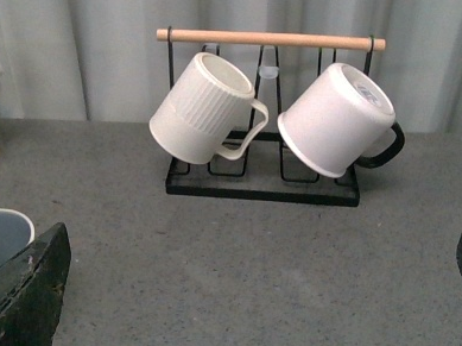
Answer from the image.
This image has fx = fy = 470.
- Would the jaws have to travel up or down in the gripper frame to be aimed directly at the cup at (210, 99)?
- Down
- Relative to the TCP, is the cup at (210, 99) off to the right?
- No
